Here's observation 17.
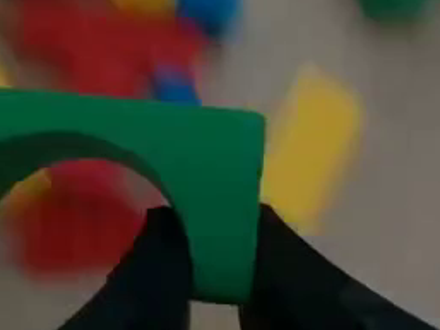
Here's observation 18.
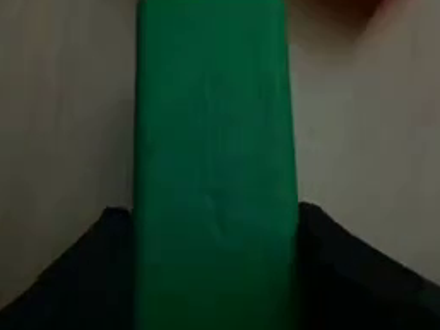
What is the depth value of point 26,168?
Approximately 13.8cm
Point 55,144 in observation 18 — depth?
Approximately 14.0cm
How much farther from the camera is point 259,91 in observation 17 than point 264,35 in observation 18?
17.3cm
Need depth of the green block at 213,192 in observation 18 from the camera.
Approximately 9.7cm
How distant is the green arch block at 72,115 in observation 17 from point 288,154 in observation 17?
Approximately 16.3cm
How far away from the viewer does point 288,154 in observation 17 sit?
Approximately 24.3cm
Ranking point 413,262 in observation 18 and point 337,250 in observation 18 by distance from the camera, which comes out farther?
Point 413,262 in observation 18
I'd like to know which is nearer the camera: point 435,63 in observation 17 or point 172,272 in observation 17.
Point 172,272 in observation 17
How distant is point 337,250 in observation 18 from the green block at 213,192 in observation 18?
Approximately 2.3cm
